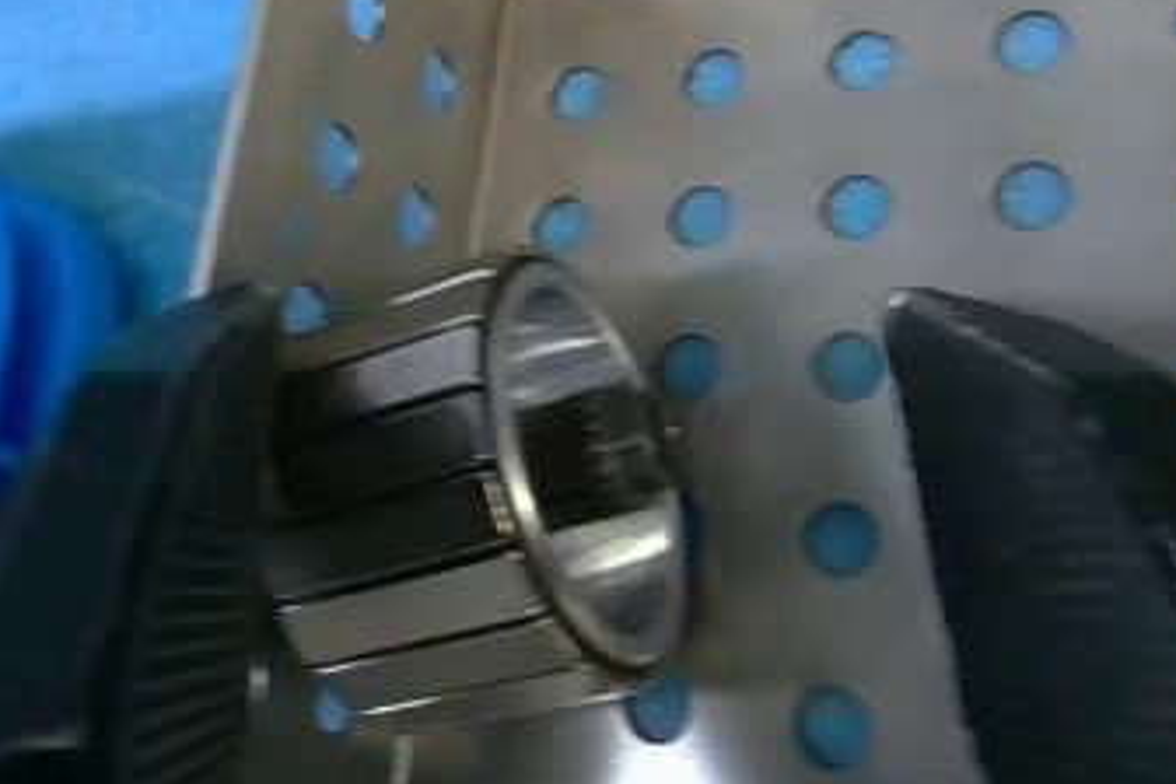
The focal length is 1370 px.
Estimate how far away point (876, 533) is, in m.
0.115
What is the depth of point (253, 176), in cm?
12.0
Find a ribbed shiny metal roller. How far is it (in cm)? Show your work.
Location: (477, 502)
Endpoints: (407, 296), (520, 711)
Size in pixels = sqrt((520 - 407)^2 + (711 - 296)^2) = 430 px
Actual size ≈ 3.4 cm
Depth = focal length * actual size / size in pixels = 1370 * 3.4 / 430 = 10.8 cm
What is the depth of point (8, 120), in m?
0.198
